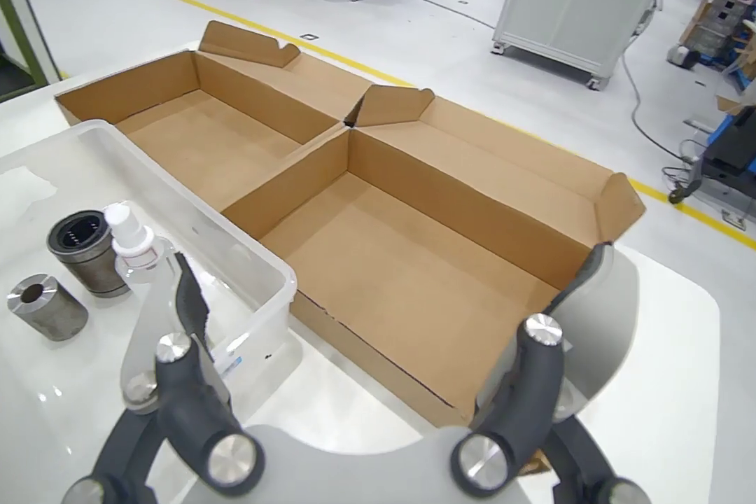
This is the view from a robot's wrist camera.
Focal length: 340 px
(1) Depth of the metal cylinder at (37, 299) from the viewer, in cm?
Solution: Maybe 26.0 cm.
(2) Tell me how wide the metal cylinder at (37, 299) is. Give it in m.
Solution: The metal cylinder at (37, 299): about 0.040 m.
